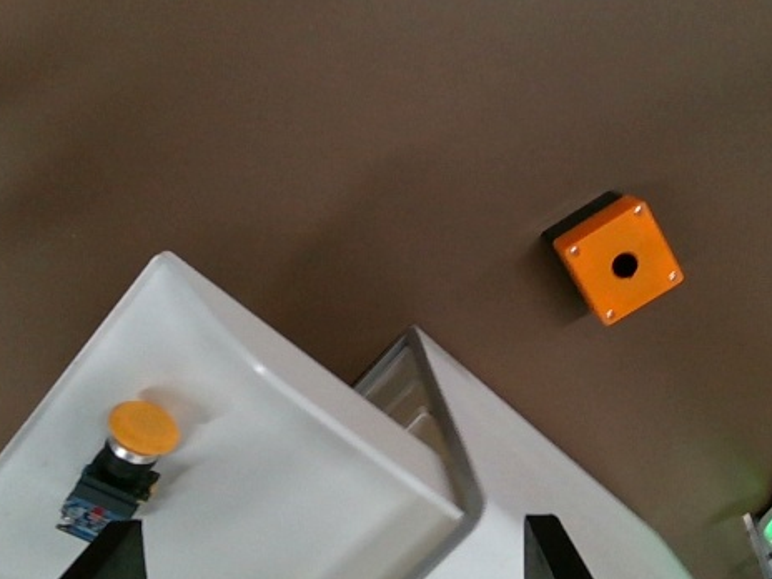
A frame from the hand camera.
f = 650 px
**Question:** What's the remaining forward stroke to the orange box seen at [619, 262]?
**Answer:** 36.6 cm in the pointing direction.

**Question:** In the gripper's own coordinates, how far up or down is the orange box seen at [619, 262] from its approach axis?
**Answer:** Move 4.3 cm up.

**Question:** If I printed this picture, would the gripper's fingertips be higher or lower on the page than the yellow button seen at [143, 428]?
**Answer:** In the picture, the gripper's fingertips appear lower than the yellow button seen at [143, 428].

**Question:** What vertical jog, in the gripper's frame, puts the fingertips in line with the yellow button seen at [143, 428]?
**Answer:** The gripper should go 3.4 cm down.

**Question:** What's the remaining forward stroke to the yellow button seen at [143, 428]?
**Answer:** 18.0 cm in the pointing direction.

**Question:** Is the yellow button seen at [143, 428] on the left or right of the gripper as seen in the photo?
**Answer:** Left, that's it.

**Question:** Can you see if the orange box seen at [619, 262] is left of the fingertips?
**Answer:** No

